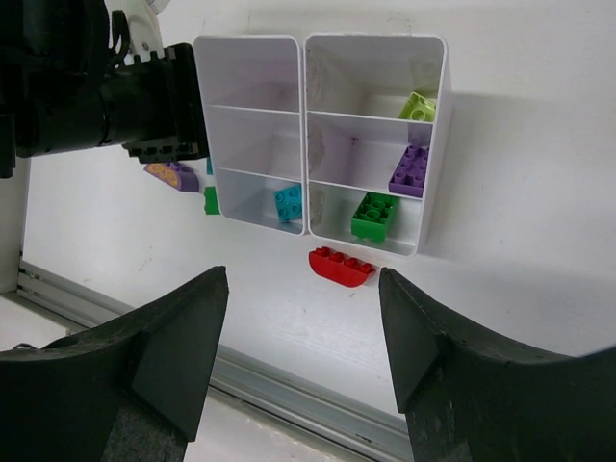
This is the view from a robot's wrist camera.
As seen in the frame, on which horizontal side of the green brick located at (x=375, y=214) are the fingertips?
A. right
B. left
B.
Would the gripper's fingertips need to travel more than 0.1 meters in a straight line to reach the purple brick located at (x=407, y=182)?
A. No
B. Yes
B.
